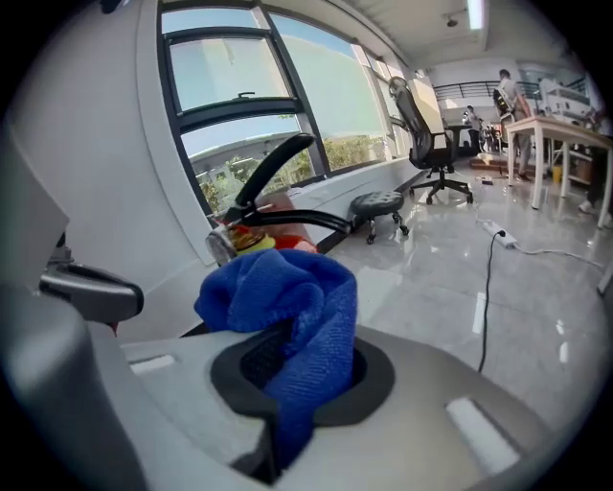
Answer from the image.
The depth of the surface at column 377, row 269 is 64.0 cm.
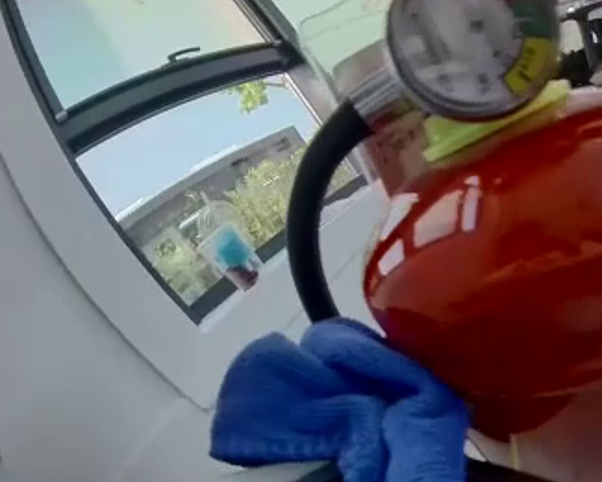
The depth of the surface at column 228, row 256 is 55.0 cm.
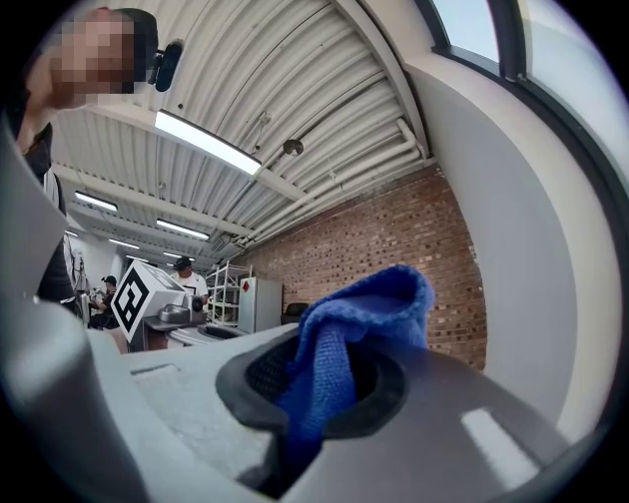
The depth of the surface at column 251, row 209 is 271.4 cm.
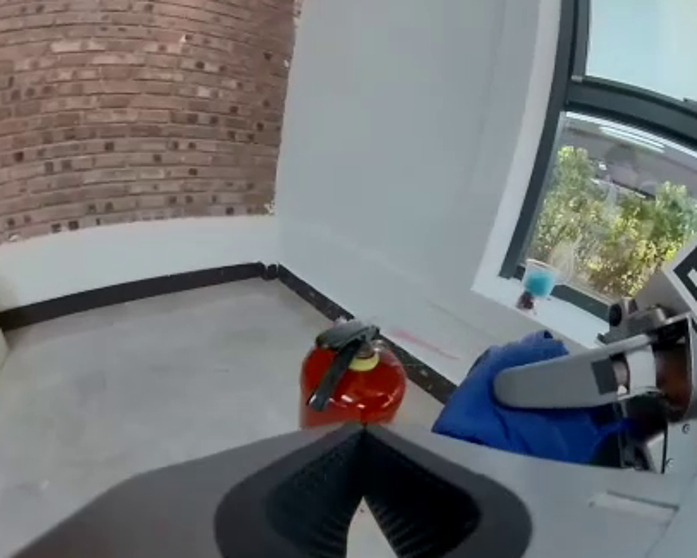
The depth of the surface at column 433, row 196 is 69.4 cm.
